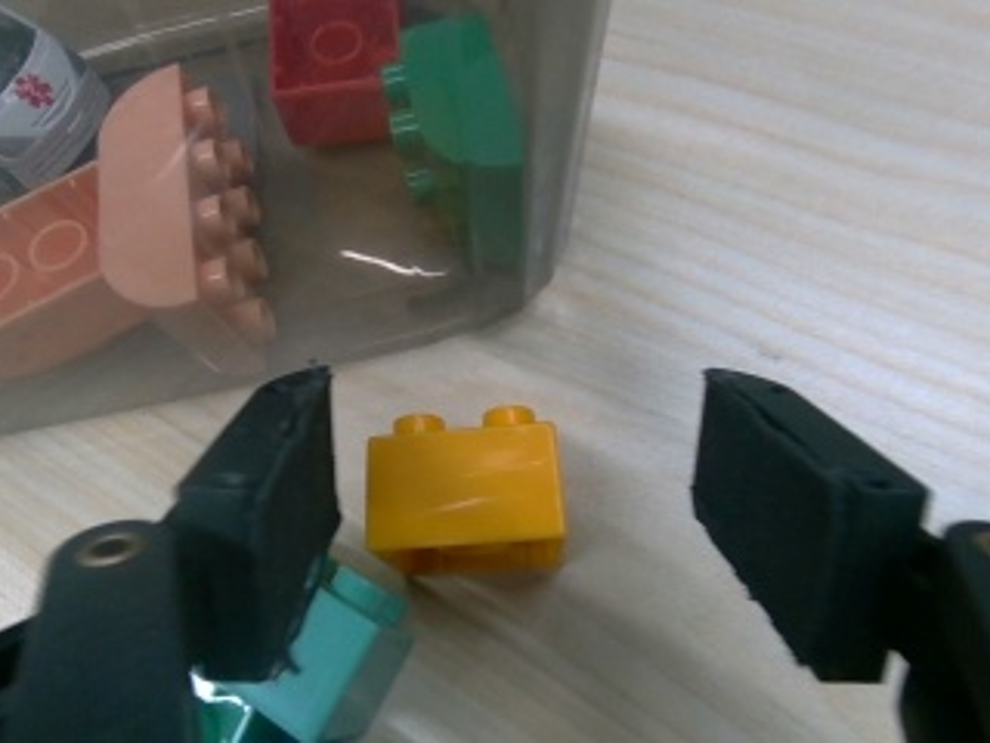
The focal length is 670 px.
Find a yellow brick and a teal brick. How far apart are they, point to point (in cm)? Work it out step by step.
Yellow brick: pixel (471, 499), depth ≈ 10.7 cm
Teal brick: pixel (320, 657), depth ≈ 10.0 cm
Gap across the image ≈ 3.2 cm
Depth gap = 10.7 - 10.0 = 0.7 cm
Distance = sqrt(gap across the image^2 + depth gap^2) = sqrt(3.2^2 + 0.7^2) = 3.3 cm
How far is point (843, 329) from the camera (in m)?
0.14
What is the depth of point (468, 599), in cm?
13.1
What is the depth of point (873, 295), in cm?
14.6
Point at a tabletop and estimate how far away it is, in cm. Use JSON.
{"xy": [892, 218], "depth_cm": 15.3}
